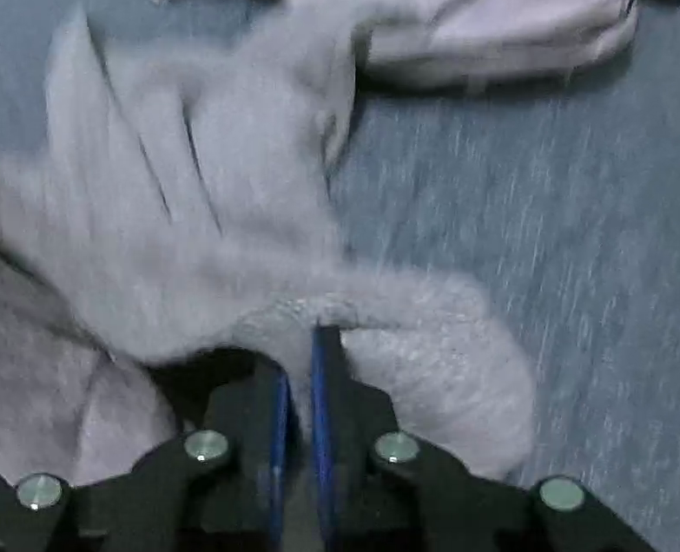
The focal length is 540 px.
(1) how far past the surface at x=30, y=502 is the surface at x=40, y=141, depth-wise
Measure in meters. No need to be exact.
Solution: Around 0.32 m.
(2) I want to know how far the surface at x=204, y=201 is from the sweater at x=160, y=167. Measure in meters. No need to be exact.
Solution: Around 0.04 m.
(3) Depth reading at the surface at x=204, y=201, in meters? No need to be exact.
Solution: Around 0.32 m.
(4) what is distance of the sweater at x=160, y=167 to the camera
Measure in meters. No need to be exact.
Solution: Around 0.32 m.
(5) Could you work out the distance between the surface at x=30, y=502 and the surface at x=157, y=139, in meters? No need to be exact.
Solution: Around 0.30 m.
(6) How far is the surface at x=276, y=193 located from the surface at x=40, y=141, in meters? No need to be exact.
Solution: Around 0.22 m.
